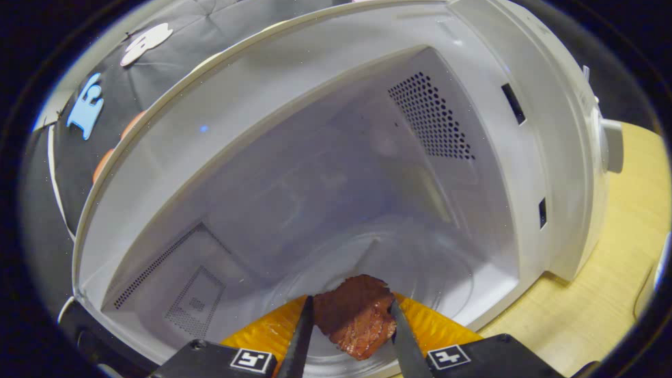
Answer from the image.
1. So how far away from us is the point at (424, 102) in this picture?
4.4 in
2. Depth to the point at (205, 255), please.
11.2 in
3. What depth would a depth sensor at the camera report for the point at (480, 279)?
5.3 in
4. From where this photo was taken, how far away is the point at (319, 179)?
13.3 in
5. I need the actual distance from the point at (480, 279) to the point at (424, 102), not the on-screen one.
6.2 in
6. What depth would a depth sensor at the camera report for the point at (255, 215)?
13.4 in
7. Determine whether the point at (447, 353) is positioned farther from the camera than the point at (347, 361). (yes/no)
no
